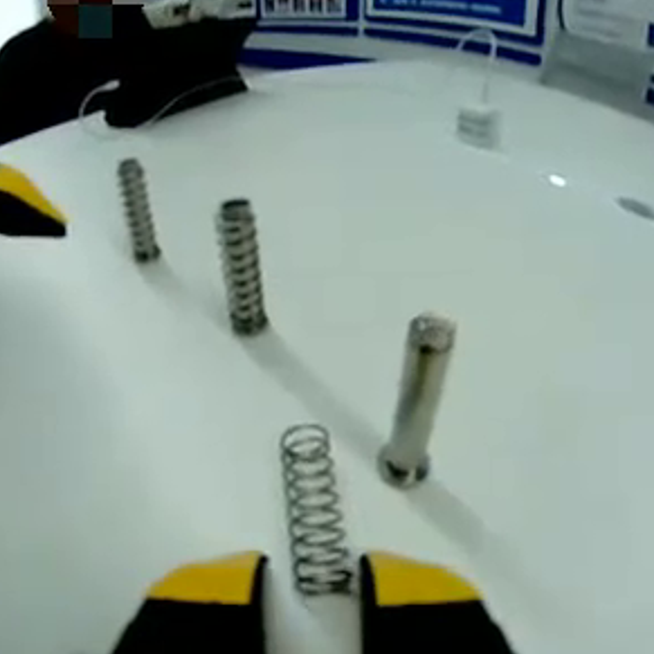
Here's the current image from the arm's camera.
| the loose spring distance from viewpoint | 13 centimetres |
